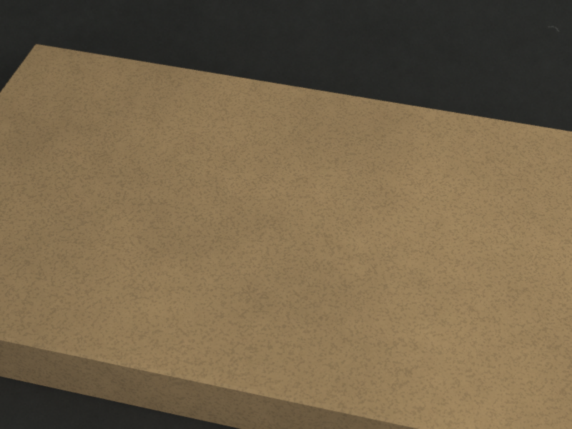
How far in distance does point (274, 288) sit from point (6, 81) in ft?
0.555

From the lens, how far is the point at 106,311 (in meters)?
0.286

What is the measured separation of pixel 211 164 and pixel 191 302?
0.062 m

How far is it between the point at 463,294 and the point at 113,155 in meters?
0.128

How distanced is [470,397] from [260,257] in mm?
78

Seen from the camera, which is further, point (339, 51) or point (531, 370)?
point (339, 51)

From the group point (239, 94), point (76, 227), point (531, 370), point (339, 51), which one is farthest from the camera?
point (339, 51)

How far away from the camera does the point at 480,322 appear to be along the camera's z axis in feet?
0.940

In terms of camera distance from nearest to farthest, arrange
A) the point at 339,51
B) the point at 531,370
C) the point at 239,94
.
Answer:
the point at 531,370
the point at 239,94
the point at 339,51

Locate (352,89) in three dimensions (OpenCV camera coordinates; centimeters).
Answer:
(2.7, -5.1, 39.9)

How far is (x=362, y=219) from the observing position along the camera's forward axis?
12.46 inches

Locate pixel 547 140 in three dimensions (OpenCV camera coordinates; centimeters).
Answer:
(9.3, -2.6, 34.7)

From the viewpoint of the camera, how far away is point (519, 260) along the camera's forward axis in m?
0.305

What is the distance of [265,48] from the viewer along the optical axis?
41.8cm

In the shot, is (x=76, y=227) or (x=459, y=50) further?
(x=459, y=50)

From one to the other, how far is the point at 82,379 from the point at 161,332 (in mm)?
27

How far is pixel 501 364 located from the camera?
276mm

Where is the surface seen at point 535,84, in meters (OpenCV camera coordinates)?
(0.103, -0.054, 0.405)

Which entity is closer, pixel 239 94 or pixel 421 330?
pixel 421 330

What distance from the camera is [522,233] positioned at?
1.029ft

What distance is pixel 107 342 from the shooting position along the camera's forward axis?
10.95 inches

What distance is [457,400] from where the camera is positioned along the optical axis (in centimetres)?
26.7

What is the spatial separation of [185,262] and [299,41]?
156 mm
